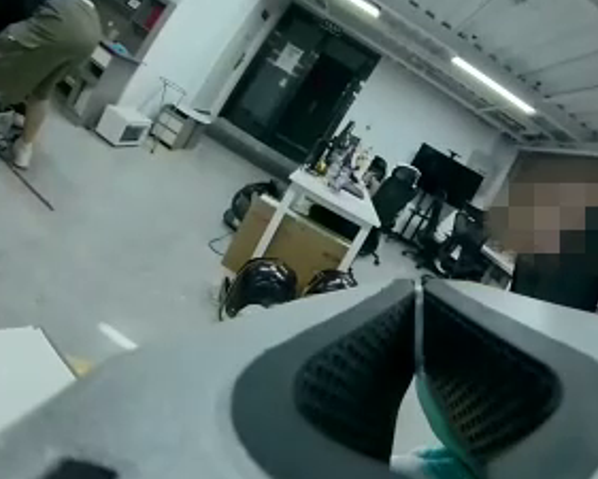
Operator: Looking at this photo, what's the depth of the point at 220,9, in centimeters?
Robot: roughly 326.3 cm
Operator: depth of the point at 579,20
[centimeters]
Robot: roughly 146.9 cm
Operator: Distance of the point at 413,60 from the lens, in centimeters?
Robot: roughly 396.1 cm
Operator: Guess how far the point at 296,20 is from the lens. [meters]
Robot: roughly 4.465 m
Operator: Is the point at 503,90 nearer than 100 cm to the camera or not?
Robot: nope
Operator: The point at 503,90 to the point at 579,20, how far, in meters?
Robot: roughly 1.545 m
